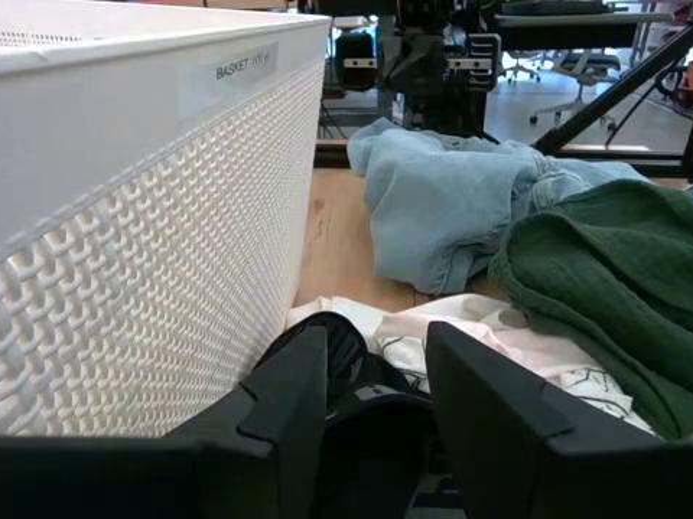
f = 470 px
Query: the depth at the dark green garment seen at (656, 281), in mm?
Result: 261 mm
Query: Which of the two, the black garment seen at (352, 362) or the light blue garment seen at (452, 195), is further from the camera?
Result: The light blue garment
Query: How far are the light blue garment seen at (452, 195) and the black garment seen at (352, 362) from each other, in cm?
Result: 21.0 cm
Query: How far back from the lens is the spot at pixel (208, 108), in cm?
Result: 12.9 cm
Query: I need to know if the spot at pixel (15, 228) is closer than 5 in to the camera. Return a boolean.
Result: True
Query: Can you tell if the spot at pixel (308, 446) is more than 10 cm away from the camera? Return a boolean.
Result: False
